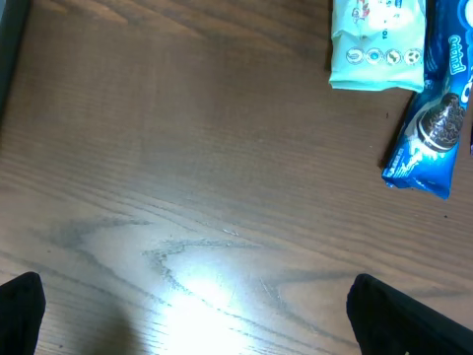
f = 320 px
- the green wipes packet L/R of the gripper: right
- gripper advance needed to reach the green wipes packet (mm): 216
